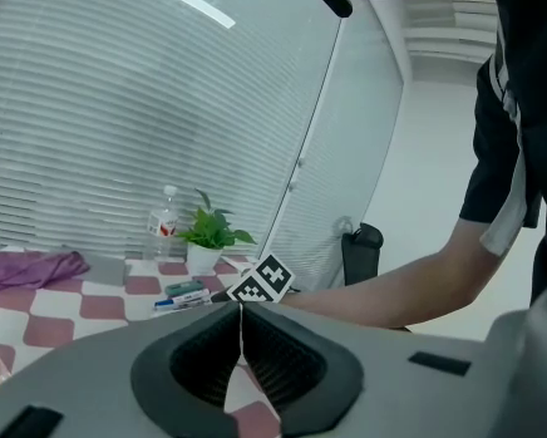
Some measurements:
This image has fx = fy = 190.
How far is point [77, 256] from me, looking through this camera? 296 mm
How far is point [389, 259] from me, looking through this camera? 1567 mm
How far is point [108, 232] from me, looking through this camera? 397 mm
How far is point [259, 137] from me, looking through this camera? 623 mm
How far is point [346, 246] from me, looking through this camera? 1424 mm
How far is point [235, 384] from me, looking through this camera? 256 mm
